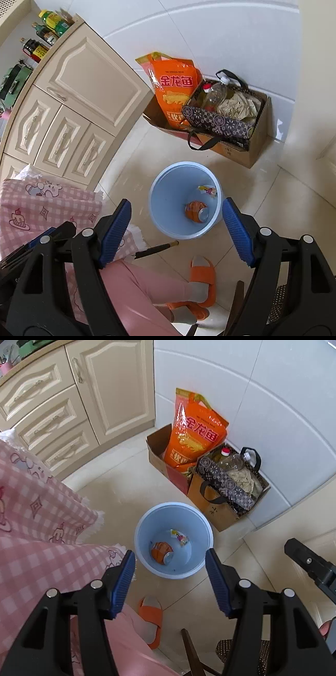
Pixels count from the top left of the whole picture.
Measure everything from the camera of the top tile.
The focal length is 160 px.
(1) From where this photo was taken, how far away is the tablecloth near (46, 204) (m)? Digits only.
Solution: 0.292
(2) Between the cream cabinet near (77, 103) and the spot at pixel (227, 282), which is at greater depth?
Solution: cream cabinet near (77, 103)
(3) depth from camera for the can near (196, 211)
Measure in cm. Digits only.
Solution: 66.7
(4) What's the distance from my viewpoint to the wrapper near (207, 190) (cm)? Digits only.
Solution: 68.5
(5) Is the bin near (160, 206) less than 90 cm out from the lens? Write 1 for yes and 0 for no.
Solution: 1
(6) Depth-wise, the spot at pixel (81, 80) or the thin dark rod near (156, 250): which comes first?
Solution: thin dark rod near (156, 250)
